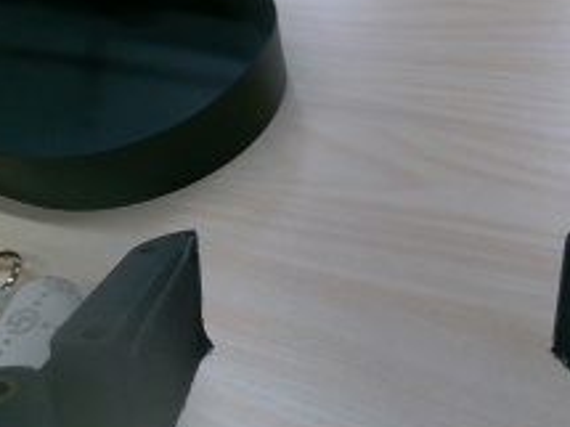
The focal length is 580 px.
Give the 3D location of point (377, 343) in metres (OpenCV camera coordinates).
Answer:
(0.029, 0.041, 0.179)

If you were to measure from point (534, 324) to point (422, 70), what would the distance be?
139 mm

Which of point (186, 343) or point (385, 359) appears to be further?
point (385, 359)

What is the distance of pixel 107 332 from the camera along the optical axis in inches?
2.78

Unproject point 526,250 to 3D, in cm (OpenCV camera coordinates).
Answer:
(8.3, 1.3, 19.2)

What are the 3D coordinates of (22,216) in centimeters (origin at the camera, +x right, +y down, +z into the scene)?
(-10.7, 0.1, 24.5)

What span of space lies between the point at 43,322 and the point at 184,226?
6.6cm

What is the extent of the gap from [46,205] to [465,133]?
0.174 metres

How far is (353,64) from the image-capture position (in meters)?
0.280

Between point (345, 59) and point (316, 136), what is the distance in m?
0.057

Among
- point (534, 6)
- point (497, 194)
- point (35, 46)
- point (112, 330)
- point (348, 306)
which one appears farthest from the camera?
point (35, 46)

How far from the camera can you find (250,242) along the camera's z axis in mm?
215

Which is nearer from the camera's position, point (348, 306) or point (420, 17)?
point (348, 306)

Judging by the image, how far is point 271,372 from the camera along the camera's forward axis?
0.178 metres

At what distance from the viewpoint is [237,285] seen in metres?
0.203

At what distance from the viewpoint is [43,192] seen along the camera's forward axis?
0.236 metres

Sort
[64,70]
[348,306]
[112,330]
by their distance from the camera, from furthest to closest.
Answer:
[64,70]
[348,306]
[112,330]

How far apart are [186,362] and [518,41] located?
0.242 metres

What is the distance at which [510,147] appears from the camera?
0.225 metres

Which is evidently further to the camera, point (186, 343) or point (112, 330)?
point (186, 343)

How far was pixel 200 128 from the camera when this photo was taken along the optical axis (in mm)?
228

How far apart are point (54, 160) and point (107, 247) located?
3.8cm

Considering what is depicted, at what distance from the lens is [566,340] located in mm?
96
